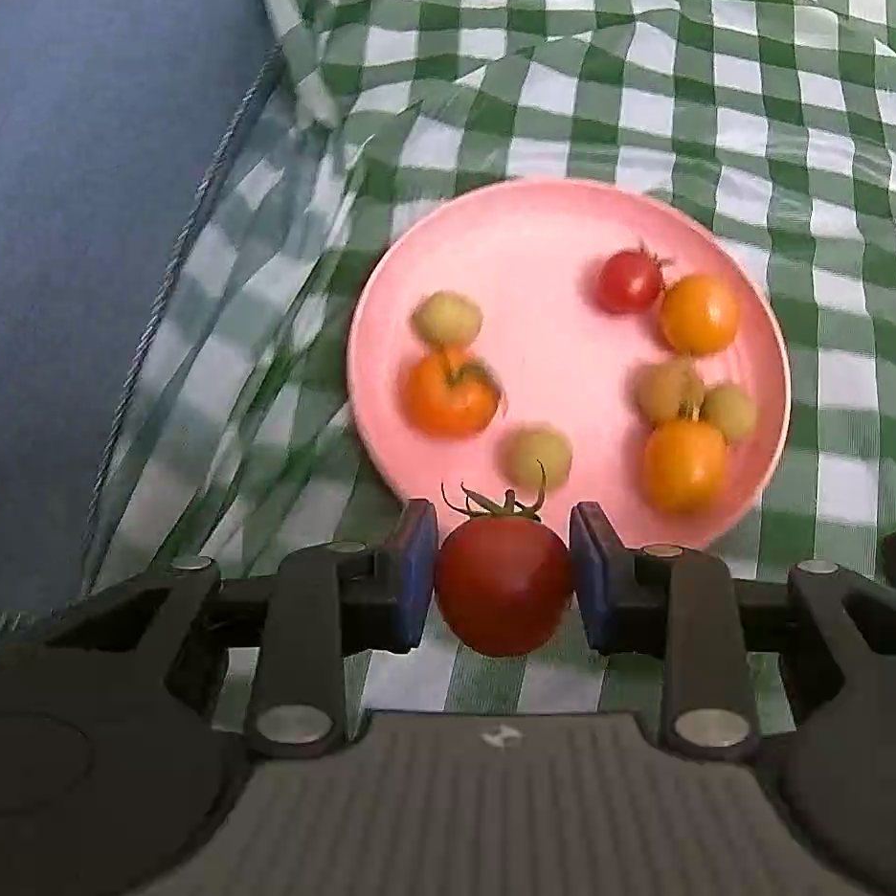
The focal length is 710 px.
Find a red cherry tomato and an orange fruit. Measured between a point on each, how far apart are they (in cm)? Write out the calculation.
Red cherry tomato: at (629, 280), depth ≈ 32.9 cm
Orange fruit: at (684, 464), depth ≈ 28.0 cm
Offset in the image plane ≈ 8.0 cm
Depth offset = 32.9 - 28.0 = 4.9 cm
Straight-line distance = √(offset in the image plane² + depth offset²) = √(8.0² + 4.9²) = 9.4 cm
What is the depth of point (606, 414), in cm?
31.7
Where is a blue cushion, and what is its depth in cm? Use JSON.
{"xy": [0, 242], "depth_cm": 19.4}
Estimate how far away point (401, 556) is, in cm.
10.7
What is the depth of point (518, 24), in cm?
44.5
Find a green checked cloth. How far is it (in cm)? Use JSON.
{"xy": [862, 41], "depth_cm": 43.5}
